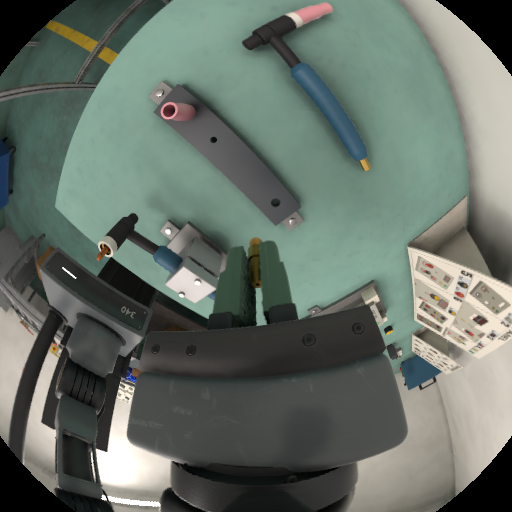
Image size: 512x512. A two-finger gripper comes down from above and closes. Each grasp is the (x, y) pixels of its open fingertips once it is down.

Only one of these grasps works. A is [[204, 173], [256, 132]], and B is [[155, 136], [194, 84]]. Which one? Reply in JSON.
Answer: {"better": "A", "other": "off_balance"}

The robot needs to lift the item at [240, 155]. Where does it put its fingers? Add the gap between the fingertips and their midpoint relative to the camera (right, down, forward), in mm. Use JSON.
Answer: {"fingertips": [[218, 180], [259, 142]], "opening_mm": 63, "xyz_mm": [-20, -103, 188]}

